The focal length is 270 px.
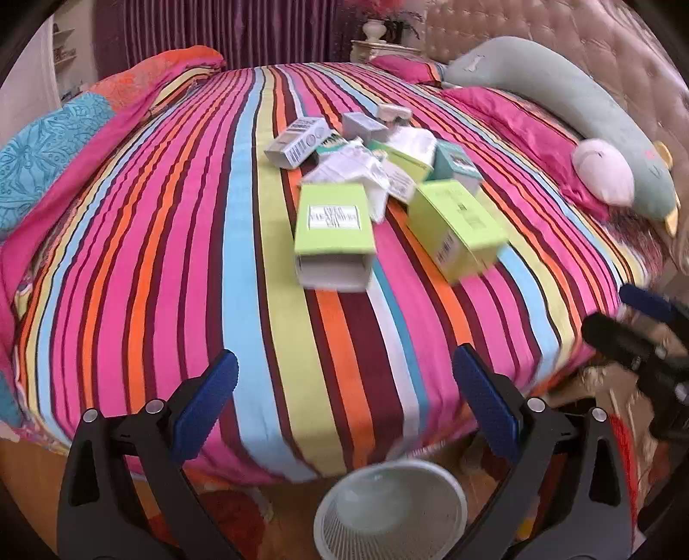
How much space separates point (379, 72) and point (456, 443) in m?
1.41

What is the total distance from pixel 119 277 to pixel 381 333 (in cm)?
25.9

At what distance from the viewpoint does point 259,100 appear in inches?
20.28

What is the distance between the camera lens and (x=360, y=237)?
0.584ft

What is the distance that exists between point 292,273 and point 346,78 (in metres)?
0.88

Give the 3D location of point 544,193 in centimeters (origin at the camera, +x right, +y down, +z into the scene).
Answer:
(35.5, -15.4, 35.3)

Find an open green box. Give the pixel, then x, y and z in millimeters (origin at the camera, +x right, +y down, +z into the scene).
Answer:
(334,218), at (-7, -45, 188)

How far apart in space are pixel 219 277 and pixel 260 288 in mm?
40

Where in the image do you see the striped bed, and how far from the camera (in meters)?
[181, 267], 0.211 meters

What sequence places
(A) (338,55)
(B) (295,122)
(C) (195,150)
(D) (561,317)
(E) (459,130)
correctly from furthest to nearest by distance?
(A) (338,55) > (E) (459,130) > (C) (195,150) > (B) (295,122) > (D) (561,317)

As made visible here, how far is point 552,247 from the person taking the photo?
0.881ft

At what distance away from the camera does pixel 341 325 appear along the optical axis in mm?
192

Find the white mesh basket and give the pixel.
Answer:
(390,504)

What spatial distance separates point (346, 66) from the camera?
1.00 m

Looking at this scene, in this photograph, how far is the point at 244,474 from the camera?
175 millimetres

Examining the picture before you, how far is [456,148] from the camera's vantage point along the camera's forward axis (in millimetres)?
294

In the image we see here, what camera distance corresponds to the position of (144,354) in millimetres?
163

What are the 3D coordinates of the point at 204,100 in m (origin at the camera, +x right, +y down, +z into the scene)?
(-0.406, -0.525, 0.558)

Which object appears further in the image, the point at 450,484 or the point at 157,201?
the point at 450,484

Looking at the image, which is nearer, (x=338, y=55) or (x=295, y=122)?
(x=295, y=122)
